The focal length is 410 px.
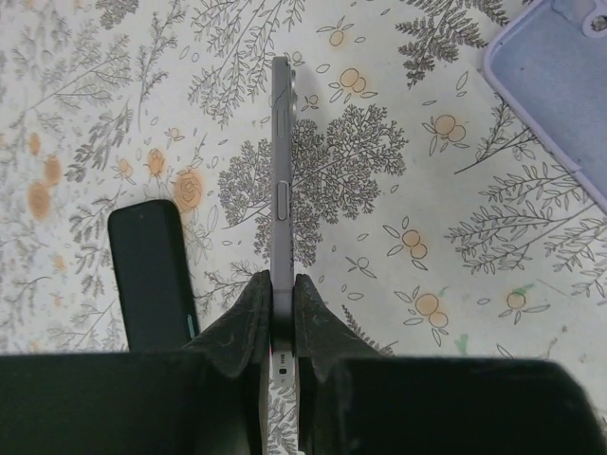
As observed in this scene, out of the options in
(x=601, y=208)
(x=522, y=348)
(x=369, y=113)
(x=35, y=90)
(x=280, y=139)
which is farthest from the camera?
(x=35, y=90)

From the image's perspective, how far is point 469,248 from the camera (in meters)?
0.208

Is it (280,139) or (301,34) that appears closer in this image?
(280,139)

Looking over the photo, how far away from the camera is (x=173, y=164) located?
0.988 feet

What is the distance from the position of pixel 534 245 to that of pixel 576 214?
21mm

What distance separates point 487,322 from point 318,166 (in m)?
0.125

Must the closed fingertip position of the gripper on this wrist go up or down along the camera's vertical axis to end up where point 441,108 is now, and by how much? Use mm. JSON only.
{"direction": "up", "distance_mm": 80}

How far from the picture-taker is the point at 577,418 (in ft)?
0.105

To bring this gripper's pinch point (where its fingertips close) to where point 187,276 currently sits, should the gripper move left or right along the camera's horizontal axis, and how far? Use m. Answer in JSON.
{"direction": "left", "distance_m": 0.080}

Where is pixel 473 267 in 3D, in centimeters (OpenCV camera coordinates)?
(8.6, 2.0, 20.8)

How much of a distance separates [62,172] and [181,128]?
6.21 inches

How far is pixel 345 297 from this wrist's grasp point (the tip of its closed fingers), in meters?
0.102

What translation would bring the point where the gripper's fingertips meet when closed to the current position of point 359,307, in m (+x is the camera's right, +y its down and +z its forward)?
(0.040, 0.027, 0.091)

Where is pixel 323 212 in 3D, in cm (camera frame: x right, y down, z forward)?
(1.2, -0.9, 24.5)

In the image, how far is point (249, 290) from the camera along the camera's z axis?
121 millimetres

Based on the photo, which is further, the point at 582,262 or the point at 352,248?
the point at 352,248

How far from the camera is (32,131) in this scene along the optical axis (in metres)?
0.388

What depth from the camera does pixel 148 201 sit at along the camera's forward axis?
30.2cm

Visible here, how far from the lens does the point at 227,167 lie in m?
0.277

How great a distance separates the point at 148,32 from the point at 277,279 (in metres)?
0.264

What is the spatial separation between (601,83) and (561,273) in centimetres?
8.4

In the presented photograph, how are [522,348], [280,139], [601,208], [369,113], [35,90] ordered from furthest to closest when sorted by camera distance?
[35,90] > [369,113] > [522,348] > [601,208] > [280,139]

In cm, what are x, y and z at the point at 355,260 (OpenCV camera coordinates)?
(3.0, 1.9, 23.9)

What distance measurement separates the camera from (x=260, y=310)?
0.339 feet

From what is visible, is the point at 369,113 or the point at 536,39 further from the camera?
the point at 369,113

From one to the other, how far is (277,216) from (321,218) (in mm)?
121

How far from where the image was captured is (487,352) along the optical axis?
8.21 inches
